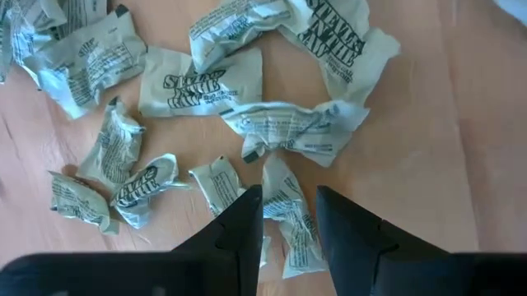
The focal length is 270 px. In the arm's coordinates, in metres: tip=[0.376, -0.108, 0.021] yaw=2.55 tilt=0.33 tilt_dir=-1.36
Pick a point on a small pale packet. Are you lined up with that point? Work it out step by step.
Small pale packet: at (110, 159)
Spot straight below the gripper: (292, 192)
Error right in the picture ≈ -0.096 m
Error up in the picture ≈ 0.012 m
Picture right, in the arm's axes = (cos(yaw), sin(yaw)) = (cos(2.55), sin(2.55)) = (-0.830, 0.558)
Picture up, in the arm's axes = (-sin(yaw), cos(yaw)) = (-0.558, -0.830)
Move = error right * picture right + error up * picture up = -0.096 * (-0.830, 0.558) + 0.012 * (-0.558, -0.830) = (0.073, -0.064) m
New position = tip + move = (0.376, -0.108) + (0.073, -0.064) = (0.449, -0.172) m
Distance to move = sqrt(0.073^2 + (-0.064)^2) = 0.097 m
Lined up (within 0.02 m)? 0.097 >= 0.02, so no
